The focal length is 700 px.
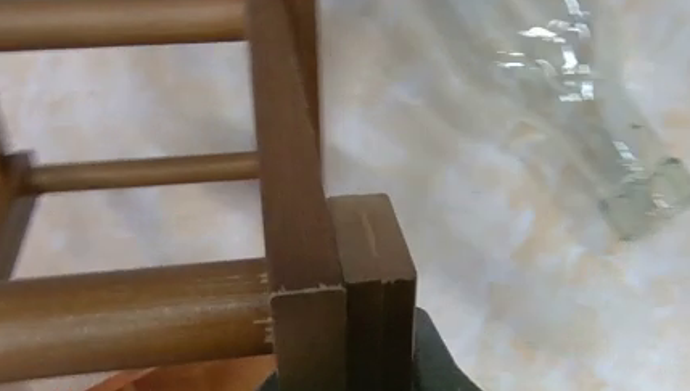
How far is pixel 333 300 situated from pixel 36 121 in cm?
38.5

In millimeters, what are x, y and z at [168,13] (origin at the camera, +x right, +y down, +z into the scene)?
(-42, -43, 169)

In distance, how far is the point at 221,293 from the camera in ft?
0.29

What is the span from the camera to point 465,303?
28.3 centimetres

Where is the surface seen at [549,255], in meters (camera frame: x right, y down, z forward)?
(0.080, 0.024, 0.269)

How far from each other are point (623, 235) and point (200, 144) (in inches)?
8.23

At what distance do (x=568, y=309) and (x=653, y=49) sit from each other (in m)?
0.10

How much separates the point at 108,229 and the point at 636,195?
0.883ft

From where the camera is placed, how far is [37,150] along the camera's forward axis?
416mm

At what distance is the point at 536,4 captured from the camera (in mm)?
283

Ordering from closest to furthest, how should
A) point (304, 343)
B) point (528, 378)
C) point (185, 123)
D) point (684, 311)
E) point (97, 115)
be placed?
point (304, 343) → point (684, 311) → point (528, 378) → point (185, 123) → point (97, 115)

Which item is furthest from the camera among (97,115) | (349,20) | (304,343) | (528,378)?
(97,115)

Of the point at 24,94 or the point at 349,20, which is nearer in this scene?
the point at 349,20

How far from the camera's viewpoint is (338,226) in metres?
0.10

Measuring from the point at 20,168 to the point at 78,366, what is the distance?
17.9 cm

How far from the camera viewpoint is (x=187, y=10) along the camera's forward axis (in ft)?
0.55

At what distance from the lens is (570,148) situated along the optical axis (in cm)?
27.0

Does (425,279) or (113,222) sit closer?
(425,279)

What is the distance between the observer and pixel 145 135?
14.82 inches

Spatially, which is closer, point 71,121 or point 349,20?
point 349,20

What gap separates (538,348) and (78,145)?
0.910 feet

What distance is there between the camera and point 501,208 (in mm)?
280

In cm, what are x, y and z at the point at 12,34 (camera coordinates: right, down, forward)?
(-7.7, -3.7, 16.7)
